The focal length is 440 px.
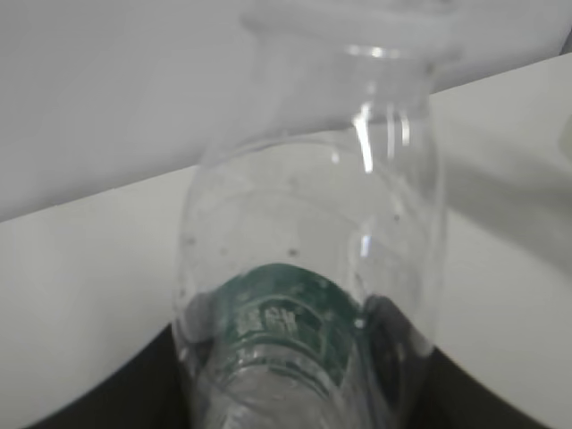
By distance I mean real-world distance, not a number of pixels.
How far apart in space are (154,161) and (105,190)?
37 millimetres

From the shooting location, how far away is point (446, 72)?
1.656 feet

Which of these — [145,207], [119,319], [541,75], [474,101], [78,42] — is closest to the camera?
[119,319]

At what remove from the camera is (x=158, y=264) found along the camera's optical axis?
9.04 inches

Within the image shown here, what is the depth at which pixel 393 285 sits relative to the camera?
0.246 metres

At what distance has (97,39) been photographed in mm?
232

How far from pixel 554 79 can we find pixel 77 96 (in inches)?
21.78

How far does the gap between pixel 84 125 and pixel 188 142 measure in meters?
0.074

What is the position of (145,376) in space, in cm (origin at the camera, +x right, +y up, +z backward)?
(-2.5, -3.1, -7.8)

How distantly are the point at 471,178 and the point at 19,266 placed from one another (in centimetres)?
30.3

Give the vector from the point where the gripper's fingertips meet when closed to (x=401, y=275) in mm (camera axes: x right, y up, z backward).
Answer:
(64, -12, -132)

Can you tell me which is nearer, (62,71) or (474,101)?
(62,71)

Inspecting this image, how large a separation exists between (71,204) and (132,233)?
0.045 m

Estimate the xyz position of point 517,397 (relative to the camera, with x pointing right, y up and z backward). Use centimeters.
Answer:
(10.2, -8.7, -19.4)

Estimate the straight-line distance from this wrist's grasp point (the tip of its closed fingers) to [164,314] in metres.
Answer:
0.106

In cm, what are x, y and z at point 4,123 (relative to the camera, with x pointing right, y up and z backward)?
(-14.4, 3.9, -22.7)

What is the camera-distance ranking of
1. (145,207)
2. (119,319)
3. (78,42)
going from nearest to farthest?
(119,319), (78,42), (145,207)

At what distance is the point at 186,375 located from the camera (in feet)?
0.282

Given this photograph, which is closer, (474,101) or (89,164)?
(89,164)

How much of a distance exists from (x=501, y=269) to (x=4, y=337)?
256mm

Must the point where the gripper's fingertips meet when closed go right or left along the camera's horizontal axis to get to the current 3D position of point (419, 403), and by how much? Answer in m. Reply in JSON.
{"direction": "right", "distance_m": 0.021}

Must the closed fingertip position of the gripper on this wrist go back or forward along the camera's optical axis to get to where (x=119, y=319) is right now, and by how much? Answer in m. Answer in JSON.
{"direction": "forward", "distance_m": 0.080}

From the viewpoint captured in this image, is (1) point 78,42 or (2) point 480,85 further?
(2) point 480,85

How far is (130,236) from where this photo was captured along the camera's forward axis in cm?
24.3

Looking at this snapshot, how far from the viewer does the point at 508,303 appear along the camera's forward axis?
239 mm

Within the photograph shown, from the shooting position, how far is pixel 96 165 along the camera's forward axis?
0.907 feet

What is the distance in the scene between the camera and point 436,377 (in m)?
0.080
